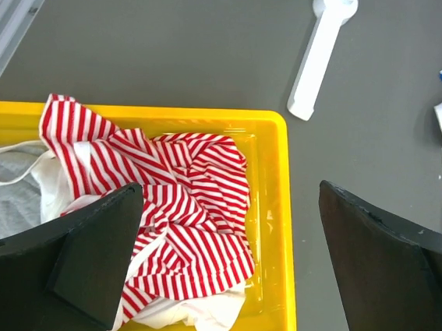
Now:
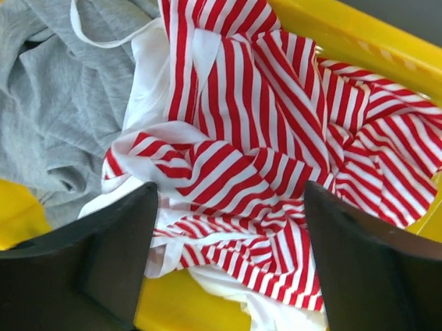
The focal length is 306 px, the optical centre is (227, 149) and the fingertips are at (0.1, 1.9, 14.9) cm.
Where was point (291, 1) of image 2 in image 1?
[119, 115]
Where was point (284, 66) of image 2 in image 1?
[130, 145]
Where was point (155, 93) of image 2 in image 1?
[59, 195]
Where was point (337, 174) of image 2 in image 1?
[191, 191]
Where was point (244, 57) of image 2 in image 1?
[106, 148]
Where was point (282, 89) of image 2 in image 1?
[134, 157]
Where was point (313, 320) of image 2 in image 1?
[233, 296]
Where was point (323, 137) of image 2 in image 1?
[171, 173]
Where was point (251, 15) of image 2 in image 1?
[101, 129]
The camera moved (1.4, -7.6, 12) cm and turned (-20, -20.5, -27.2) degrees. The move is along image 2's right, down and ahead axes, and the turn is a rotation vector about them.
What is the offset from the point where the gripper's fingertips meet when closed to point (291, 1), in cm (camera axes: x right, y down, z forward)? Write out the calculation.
Same point in image 1: (119, 115)
Lens distortion: small, but the point shifts too little to triangulate reliably
Estimated depth ≈ 15.5 cm
Right of the camera = (x - centre x) × depth / focal length = (291 - 227) × 15.5 / 306 = 3.2 cm
Down from the camera = (y - centre y) × depth / focal length = (1 - 149) × 15.5 / 306 = -7.5 cm
From the fingertips = (right, down, depth) - fingertips = (3.2, -7.5, 15.5) - (0.1, 1.9, 14.9) = (3.1, -9.4, 0.6) cm
Would the fingertips close on that exact spot? no
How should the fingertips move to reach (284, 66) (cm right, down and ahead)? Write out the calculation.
Same point in image 1: (130, 145)
Lens distortion: small
With the camera's turn undone = (130, 145) rotated by (20, 20.5, 27.2) degrees = (276, 18)
Parallax in y = 18 - 66 = -48 px
Pixels from centre = 18 - 149 = -131 px
Depth = (focal length × move down - pixels from centre × move ahead) / parallax = (306 × (-7.6) - (-131) × 12) / (-48) = (-2325.6 - (-1572)) / (-48) = -753.6 / (-48) = 15.7 cm
Right of the camera = (x - centre x) × depth / focal length = (284 - 227) × 15.7 / 306 = 2.9 cm
Down from the camera = (y - centre y) × depth / focal length = (66 - 149) × 15.7 / 306 = -4.3 cm
From the fingertips = (right, down, depth) - fingertips = (2.9, -4.3, 15.7) - (0.1, 1.9, 14.9) = (2.8, -6.2, 0.8) cm
Would the fingertips close on that exact spot? no
